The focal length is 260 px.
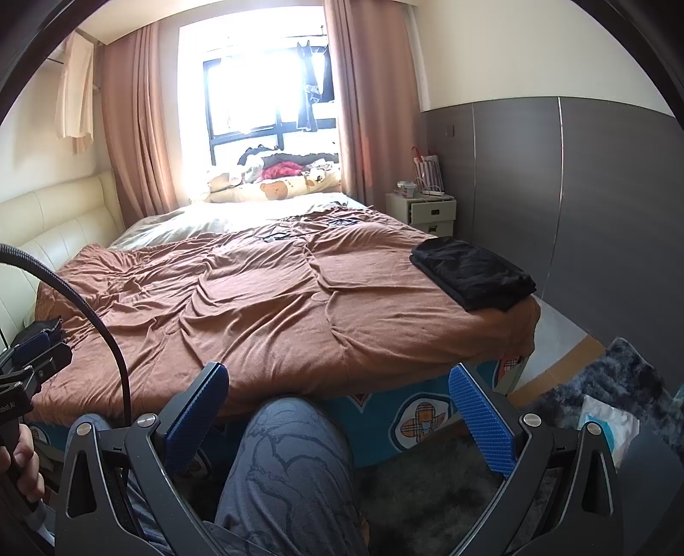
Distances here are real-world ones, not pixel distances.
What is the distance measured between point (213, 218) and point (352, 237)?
2.470 feet

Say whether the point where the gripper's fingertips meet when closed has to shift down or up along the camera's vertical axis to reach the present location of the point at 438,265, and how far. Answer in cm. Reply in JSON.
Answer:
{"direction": "up", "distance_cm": 9.7}

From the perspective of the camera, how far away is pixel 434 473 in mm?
527

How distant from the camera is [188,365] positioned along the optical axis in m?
0.404

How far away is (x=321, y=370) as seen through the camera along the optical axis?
399mm

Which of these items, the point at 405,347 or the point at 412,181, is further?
the point at 412,181

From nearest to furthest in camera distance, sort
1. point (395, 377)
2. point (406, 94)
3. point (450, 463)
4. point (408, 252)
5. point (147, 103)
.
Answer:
point (395, 377) → point (450, 463) → point (408, 252) → point (147, 103) → point (406, 94)

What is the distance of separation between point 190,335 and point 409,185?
149.8cm

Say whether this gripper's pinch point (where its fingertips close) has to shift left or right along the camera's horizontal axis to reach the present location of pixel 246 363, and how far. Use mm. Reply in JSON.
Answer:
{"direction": "left", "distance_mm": 148}

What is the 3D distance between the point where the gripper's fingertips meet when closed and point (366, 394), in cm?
35.9

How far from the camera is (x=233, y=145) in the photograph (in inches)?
72.80

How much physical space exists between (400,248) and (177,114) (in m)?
1.702

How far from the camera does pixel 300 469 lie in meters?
0.199

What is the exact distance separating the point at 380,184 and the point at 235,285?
138.9 centimetres

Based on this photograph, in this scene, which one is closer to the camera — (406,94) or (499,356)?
(499,356)

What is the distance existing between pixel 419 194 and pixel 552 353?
4.283 ft

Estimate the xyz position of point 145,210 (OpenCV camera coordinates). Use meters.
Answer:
(-1.280, -0.541, 1.384)

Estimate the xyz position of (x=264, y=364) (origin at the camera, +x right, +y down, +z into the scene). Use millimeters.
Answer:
(-116, 113, 399)

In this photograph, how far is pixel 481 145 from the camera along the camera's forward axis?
1.230 meters

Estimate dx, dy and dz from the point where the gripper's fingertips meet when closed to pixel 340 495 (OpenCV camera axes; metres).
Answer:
(0.000, 0.150, 0.066)

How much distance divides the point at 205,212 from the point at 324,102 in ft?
4.418

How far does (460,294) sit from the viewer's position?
51.3 centimetres

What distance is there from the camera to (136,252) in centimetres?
97.0

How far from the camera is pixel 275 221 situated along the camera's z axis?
3.683 feet

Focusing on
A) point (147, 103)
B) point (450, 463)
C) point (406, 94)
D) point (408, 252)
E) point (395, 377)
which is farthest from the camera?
point (406, 94)

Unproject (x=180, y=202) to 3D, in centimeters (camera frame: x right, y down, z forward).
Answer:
(-106.6, -59.9, 151.6)

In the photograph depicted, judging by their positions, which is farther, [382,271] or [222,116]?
[222,116]
